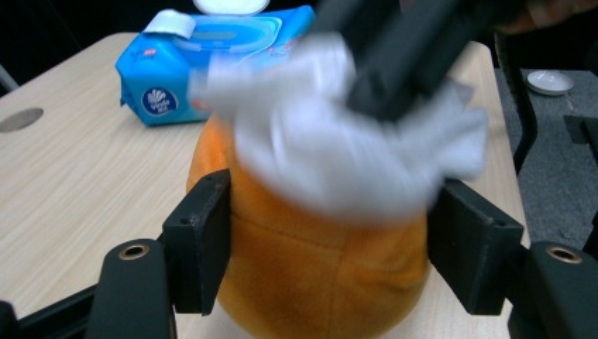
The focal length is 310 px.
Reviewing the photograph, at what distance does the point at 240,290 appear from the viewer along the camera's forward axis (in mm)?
93

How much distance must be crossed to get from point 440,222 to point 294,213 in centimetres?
4.2

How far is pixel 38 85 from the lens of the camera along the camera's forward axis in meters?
0.423

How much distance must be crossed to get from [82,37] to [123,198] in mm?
1372

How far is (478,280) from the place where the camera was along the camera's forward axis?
7.3cm

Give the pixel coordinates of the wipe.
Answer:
[339,163]

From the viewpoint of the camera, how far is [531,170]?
1.079 meters

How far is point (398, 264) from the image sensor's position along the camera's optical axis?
8.5 centimetres

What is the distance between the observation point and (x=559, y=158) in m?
1.100

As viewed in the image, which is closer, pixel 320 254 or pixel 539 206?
pixel 320 254

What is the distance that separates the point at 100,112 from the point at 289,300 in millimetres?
363

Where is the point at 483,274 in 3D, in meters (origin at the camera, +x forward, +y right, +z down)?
(0.072, 0.044, 0.025)

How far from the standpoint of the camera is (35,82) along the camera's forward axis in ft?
1.409

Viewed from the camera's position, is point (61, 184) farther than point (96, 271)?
Yes

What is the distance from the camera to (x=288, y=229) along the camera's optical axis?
83mm

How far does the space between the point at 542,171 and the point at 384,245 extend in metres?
1.293

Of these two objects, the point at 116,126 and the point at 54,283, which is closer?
the point at 54,283

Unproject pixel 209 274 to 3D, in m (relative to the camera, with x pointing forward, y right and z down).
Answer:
(0.075, -0.022, 0.026)
